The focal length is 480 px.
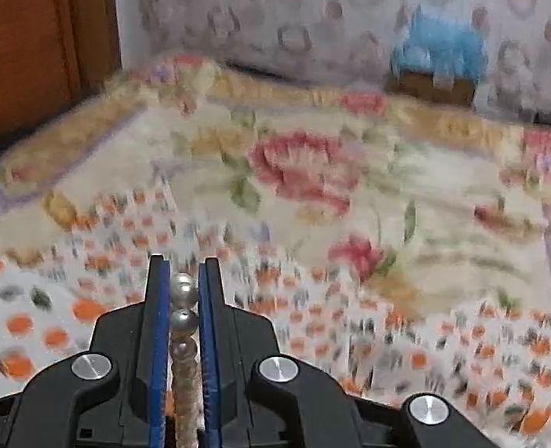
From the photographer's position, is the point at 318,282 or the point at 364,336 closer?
the point at 364,336

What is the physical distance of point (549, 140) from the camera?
1.158 m

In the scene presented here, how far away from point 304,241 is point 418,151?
447 mm

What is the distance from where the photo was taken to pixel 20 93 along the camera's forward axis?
3.511 ft

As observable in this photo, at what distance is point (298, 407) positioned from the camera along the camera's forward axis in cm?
7.7

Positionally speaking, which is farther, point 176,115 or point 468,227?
point 176,115

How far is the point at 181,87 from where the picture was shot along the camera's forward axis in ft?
4.199

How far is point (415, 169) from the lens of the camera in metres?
1.067

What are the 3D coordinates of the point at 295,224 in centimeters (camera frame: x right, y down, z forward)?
(3.7, 0.0, 90.3)

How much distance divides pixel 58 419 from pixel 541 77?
204.9 centimetres

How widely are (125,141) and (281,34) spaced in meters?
1.177

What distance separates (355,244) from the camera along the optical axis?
863mm

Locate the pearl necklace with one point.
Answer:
[184, 371]

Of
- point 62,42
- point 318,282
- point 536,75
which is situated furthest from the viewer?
point 536,75

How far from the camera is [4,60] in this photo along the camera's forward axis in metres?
0.981

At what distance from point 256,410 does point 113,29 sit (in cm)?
231.6

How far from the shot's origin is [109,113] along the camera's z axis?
1133mm

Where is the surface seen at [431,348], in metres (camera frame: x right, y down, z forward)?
(0.214, 0.171, 0.619)
